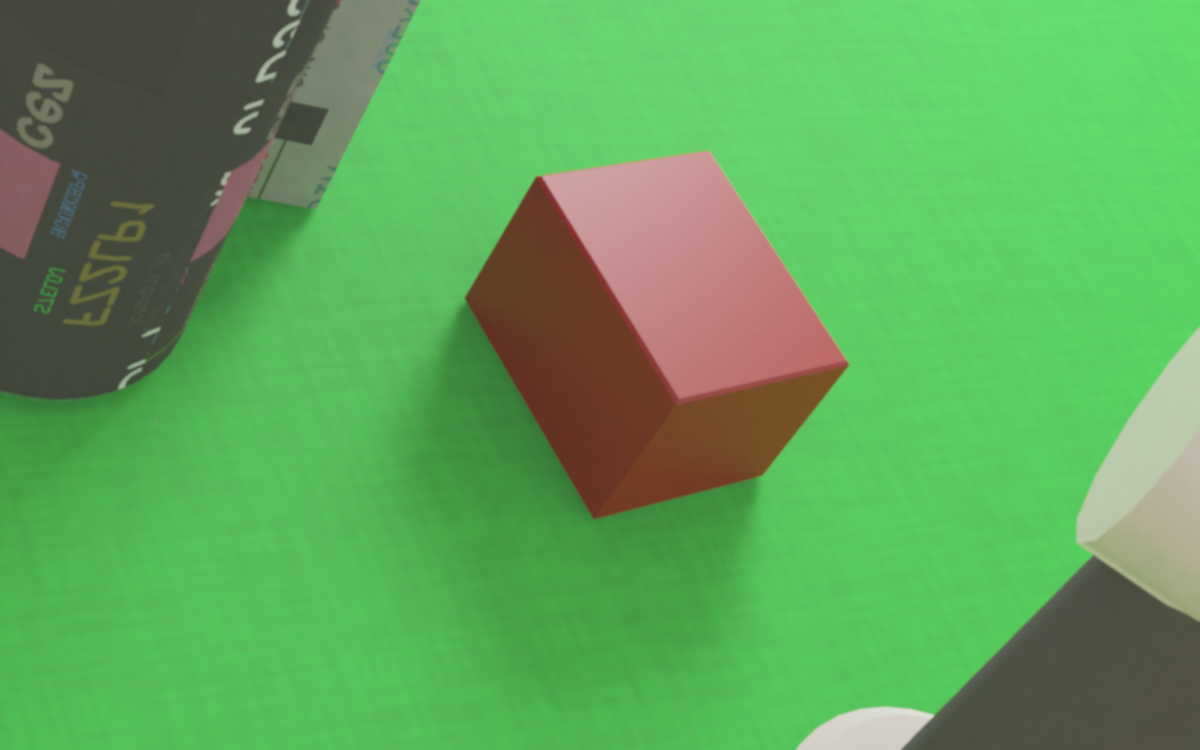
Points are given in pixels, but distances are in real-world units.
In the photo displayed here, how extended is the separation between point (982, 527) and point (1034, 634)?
0.160m

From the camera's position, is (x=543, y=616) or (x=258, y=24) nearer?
(x=258, y=24)

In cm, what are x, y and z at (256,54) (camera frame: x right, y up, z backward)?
(-5.9, 5.5, -41.8)

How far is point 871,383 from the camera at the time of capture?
589 millimetres

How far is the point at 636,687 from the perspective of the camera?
1.648 feet

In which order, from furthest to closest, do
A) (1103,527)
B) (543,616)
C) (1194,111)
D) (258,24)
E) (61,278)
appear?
1. (1194,111)
2. (543,616)
3. (61,278)
4. (258,24)
5. (1103,527)

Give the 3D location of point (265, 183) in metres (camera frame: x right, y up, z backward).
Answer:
(-0.073, 0.042, -0.538)

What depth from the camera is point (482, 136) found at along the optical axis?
0.586 meters

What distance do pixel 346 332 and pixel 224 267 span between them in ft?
0.096

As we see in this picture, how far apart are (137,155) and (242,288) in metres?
0.098

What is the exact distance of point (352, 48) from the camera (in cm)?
50.9

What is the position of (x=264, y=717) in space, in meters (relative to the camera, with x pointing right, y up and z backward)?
(-0.063, -0.064, -0.461)

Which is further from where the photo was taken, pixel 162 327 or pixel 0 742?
pixel 162 327

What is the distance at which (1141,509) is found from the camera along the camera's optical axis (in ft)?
1.190

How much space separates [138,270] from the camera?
455 mm

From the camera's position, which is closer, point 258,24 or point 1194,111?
point 258,24

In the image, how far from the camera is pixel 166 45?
1.341ft

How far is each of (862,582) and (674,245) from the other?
0.088 meters

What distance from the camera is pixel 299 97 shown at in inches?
20.40

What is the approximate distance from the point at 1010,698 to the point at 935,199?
249mm

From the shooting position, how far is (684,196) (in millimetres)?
535

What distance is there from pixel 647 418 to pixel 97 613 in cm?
11.8

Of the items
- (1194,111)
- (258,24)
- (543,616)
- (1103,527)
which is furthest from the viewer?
(1194,111)
